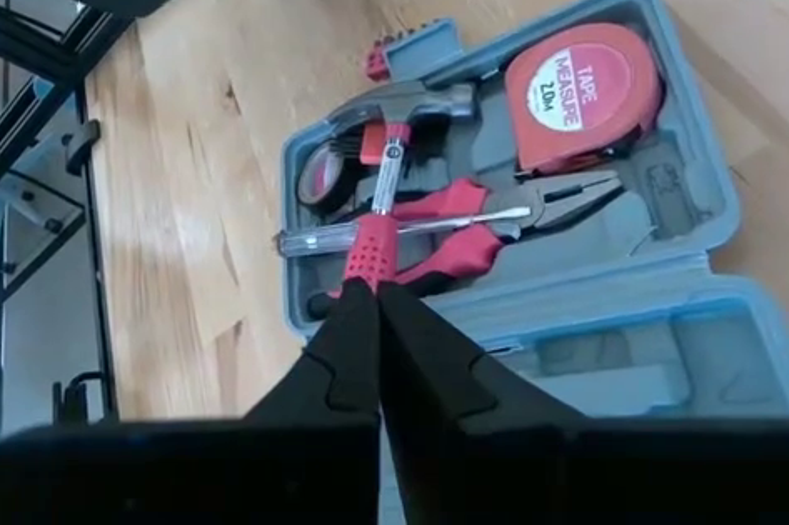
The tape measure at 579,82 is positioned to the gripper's right.
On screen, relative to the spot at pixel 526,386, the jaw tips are higher.
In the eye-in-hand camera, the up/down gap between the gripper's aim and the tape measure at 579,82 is 3.2 centimetres up.
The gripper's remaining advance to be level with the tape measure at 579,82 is 13.6 centimetres.
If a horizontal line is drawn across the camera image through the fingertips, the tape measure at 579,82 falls above it.
